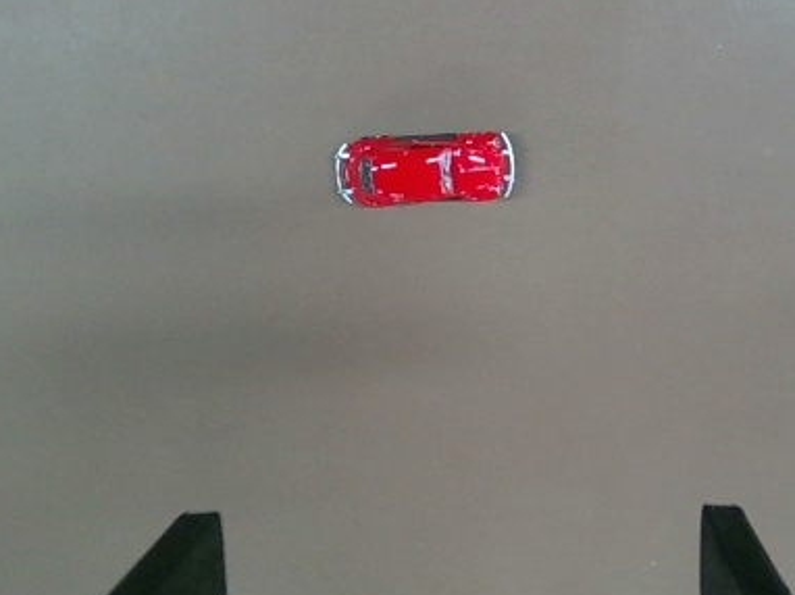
Question: Estimate the distance between the camera and the beetle.
Answer: Looks like 19.8 inches.

Question: Measure the beetle for me, longest side.
Answer: I make the beetle about 4.5 inches.

Question: Would a 0.9 inches slot accommodate the beetle widthwise? Reply YES or NO.
Answer: NO

